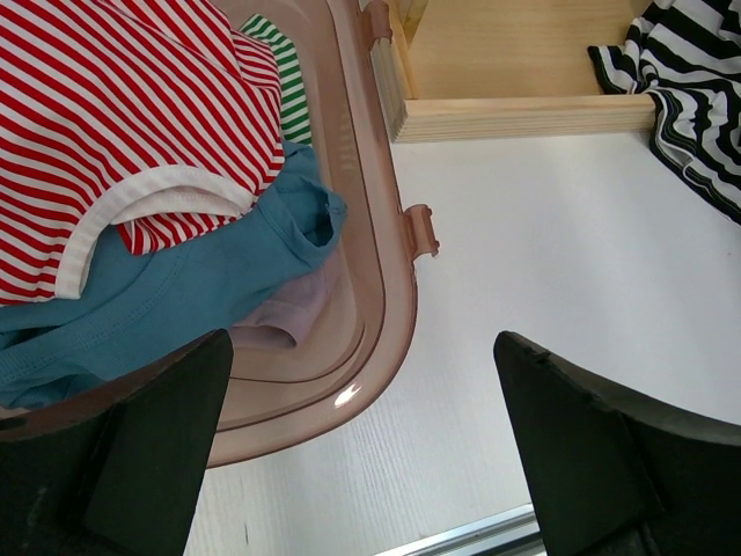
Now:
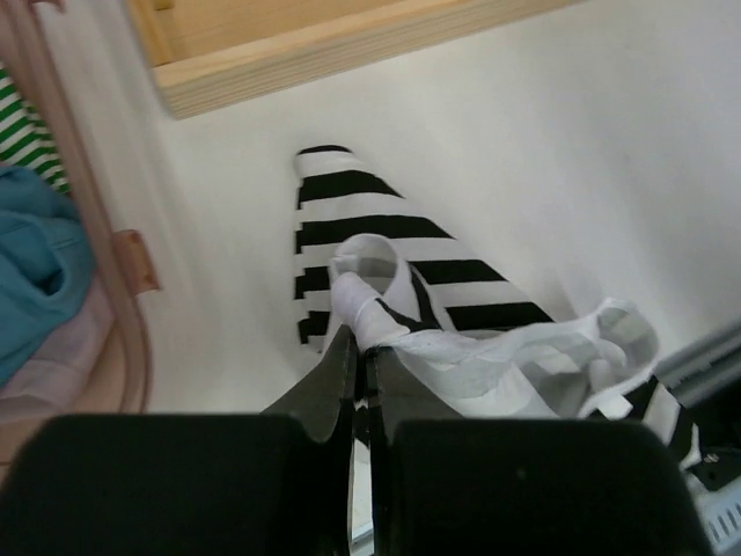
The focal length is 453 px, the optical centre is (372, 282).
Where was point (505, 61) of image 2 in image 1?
[646, 159]
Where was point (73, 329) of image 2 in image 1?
[309, 282]
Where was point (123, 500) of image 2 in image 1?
on the gripper
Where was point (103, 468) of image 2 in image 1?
on the gripper
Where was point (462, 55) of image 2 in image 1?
[614, 146]
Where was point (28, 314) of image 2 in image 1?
[291, 259]
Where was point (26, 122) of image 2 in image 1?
[309, 116]
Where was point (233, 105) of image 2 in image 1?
[438, 143]
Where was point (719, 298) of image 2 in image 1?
out of view
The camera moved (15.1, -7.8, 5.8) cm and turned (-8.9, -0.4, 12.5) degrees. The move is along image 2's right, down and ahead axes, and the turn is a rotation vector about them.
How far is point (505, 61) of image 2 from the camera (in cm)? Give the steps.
Match in image 1: (646, 159)
Lens distortion: small
With the camera's turn undone = (646, 159) rotated by (8.9, 0.4, -12.5) degrees = (626, 17)
Parallax in x = 626 − 505 = 121 px
Pixels from centre = 626 − 372 = 254 px
Depth = (focal length × move right − pixels from centre × move ahead) / parallax = (453 × 15.1 − 254 × 5.8) / 121 = (6840.3 − 1473.2) / 121 = 5367.1 / 121 = 44.4 cm
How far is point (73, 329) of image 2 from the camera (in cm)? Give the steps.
Match in image 1: (309, 282)
Lens distortion: small
With the camera's turn undone = (309, 282) rotated by (8.9, 0.4, -12.5) degrees = (305, 225)
Parallax in x = 305 − 73 = 232 px
Pixels from centre = 305 − 372 = -67 px
Depth = (focal length × move right − pixels from centre × move ahead) / parallax = (453 × 15.1 − (-67) × 5.8) / 232 = (6840.3 − (-388.6)) / 232 = 7228.9 / 232 = 31.2 cm
